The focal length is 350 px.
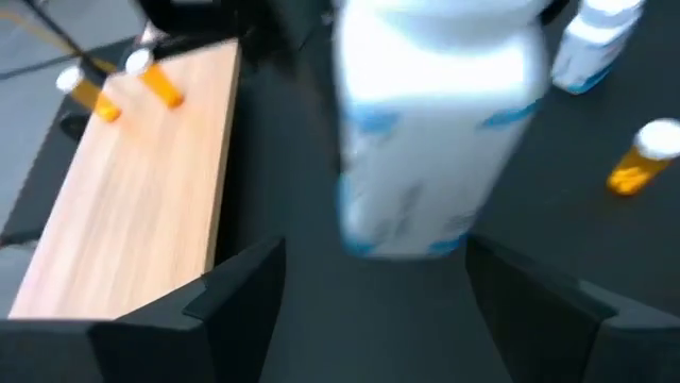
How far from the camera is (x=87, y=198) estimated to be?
35.4 cm

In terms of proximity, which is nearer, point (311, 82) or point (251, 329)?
point (251, 329)

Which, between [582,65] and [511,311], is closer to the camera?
[511,311]

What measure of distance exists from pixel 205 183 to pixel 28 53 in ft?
10.99

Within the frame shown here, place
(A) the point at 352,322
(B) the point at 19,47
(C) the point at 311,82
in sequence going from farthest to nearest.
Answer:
(B) the point at 19,47, (A) the point at 352,322, (C) the point at 311,82

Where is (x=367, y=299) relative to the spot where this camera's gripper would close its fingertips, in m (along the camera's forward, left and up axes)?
(0.172, -0.010, -0.066)

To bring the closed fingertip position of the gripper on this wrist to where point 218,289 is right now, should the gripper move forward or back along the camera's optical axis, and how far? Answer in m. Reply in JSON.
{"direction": "back", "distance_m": 0.040}

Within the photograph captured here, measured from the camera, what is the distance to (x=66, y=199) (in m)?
0.36

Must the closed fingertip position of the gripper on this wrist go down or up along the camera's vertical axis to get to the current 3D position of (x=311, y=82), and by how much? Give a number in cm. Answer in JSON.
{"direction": "up", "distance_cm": 5.2}

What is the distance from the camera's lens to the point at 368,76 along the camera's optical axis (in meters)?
0.07

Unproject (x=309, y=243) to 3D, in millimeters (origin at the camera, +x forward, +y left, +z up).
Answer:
(319, 31, -44)

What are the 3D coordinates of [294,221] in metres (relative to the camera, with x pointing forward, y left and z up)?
(0.333, 0.046, -0.026)

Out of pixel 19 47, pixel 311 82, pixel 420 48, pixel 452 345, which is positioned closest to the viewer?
pixel 420 48

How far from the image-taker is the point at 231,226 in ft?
1.15

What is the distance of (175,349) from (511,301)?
0.236 ft

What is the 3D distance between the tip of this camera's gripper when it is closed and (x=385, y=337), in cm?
18.1

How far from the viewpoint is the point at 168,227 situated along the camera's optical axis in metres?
0.31

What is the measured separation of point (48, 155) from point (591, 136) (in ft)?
7.85

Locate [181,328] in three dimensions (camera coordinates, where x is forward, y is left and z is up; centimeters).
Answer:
(5.5, 2.6, -2.1)

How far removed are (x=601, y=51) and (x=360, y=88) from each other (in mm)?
320

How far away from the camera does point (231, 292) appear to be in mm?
68

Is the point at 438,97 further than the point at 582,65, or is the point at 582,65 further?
the point at 582,65

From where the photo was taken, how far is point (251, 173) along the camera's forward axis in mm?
376

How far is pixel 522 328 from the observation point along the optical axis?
7.8 cm

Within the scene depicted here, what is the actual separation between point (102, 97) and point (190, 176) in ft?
0.57

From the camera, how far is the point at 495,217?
0.29 metres

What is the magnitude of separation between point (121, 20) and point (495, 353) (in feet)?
10.27
